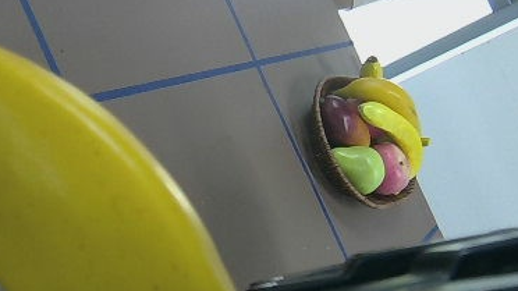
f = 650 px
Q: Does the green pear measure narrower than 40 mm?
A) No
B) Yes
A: A)
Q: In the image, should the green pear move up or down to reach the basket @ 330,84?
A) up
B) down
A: A)
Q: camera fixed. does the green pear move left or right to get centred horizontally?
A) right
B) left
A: B)
